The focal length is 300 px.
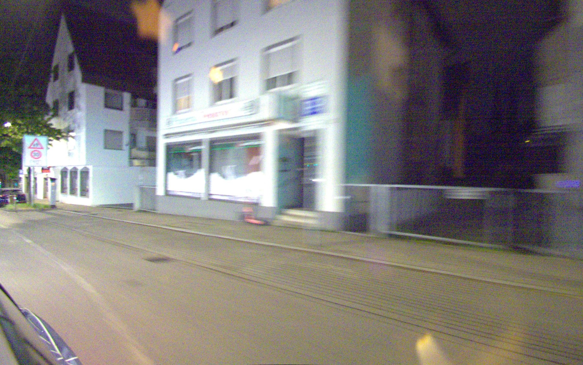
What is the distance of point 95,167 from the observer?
21585 millimetres

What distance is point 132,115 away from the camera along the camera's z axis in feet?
75.3

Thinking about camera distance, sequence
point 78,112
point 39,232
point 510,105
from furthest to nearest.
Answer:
1. point 510,105
2. point 78,112
3. point 39,232

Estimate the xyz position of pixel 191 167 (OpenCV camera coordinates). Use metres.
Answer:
(-5.26, -0.74, 16.73)

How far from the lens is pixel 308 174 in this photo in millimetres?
10979

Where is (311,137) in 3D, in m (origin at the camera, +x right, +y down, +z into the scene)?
(0.87, -1.52, 10.82)

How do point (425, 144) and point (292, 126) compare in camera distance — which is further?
point (425, 144)

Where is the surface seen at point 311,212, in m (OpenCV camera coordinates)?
(0.80, 0.98, 9.93)

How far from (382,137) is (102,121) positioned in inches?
780

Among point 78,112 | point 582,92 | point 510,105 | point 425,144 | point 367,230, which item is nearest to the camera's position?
point 582,92

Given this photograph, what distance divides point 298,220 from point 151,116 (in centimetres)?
1815

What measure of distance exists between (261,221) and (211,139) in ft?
14.7

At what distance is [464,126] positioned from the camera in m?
35.2

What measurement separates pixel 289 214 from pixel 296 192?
939mm

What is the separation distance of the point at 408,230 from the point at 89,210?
18.9 meters

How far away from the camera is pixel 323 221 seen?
29.8 feet

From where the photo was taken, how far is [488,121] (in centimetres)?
5165

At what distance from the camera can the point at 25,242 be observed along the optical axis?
329 inches

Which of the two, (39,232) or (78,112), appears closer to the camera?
(39,232)

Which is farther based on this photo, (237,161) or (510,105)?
(510,105)

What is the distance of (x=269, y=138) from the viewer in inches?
414

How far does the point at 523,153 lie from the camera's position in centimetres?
4757

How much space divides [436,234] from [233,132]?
7752 mm
